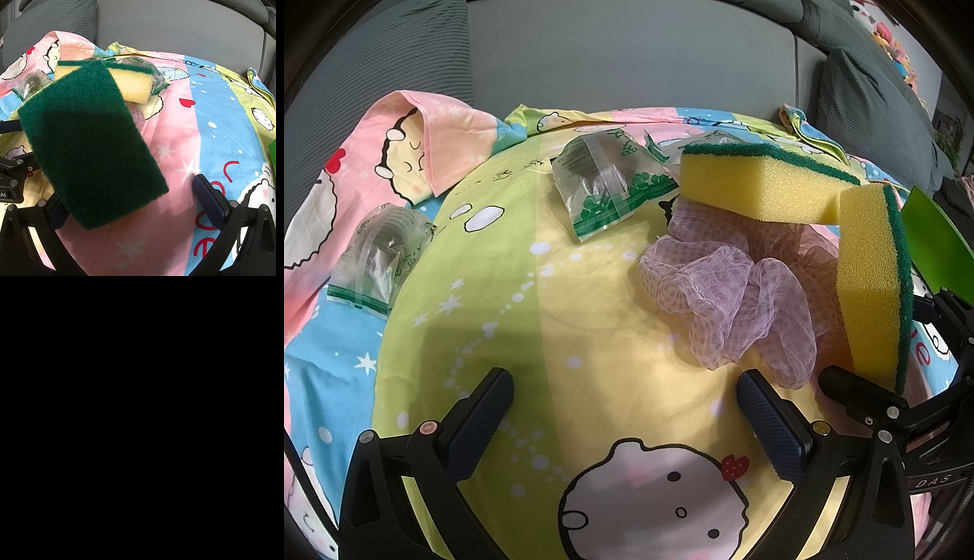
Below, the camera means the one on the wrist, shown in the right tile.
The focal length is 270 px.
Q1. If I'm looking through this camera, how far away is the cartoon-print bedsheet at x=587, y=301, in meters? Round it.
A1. 0.13 m

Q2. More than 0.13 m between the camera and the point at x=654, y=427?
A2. No

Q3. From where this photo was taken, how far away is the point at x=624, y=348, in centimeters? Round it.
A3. 12 cm

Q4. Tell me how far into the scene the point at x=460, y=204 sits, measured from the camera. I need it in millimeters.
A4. 210 mm

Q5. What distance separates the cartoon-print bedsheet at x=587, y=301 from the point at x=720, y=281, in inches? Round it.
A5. 3 in

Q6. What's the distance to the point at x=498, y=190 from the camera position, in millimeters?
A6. 214 mm

